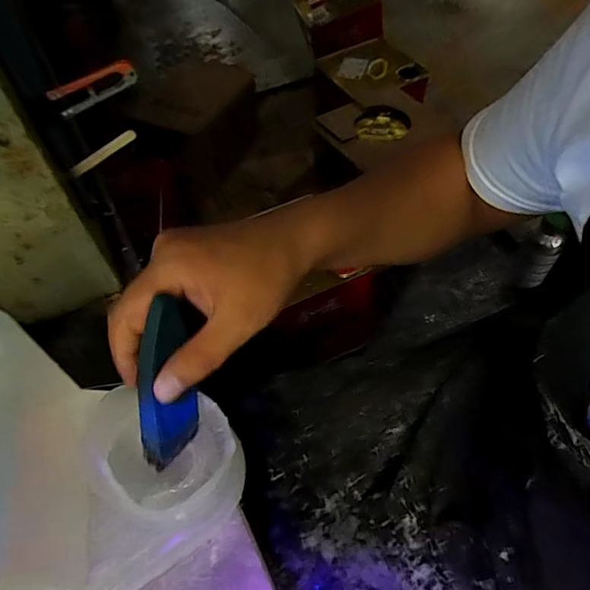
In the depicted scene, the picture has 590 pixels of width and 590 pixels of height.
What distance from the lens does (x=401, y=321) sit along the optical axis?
3.660 ft

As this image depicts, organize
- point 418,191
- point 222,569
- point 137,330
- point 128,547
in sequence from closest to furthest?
point 137,330
point 128,547
point 222,569
point 418,191

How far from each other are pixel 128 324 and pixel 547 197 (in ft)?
0.965

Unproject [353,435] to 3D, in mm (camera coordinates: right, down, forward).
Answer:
(57, 135, 433)

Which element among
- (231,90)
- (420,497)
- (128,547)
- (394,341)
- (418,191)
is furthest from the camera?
(231,90)

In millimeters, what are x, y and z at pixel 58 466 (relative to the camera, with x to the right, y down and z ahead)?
(-155, 112, 296)

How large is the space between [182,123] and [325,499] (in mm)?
1117

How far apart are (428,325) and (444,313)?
0.051m

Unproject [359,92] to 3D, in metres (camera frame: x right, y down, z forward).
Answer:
(0.146, -0.459, 1.021)

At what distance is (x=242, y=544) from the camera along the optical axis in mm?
313

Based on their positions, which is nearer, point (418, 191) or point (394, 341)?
point (418, 191)

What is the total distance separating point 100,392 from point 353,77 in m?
0.981

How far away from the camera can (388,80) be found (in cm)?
108.0

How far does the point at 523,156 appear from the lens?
313 mm

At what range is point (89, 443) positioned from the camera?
0.308 meters

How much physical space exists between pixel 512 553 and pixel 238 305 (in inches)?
10.62

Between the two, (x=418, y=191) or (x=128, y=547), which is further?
(x=418, y=191)

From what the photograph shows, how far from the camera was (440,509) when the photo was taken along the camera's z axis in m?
0.377

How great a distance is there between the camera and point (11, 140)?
307 millimetres

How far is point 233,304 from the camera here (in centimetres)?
25.3

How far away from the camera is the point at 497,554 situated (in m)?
0.334

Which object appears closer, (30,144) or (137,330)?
(137,330)

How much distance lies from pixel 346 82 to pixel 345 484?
2.983 feet
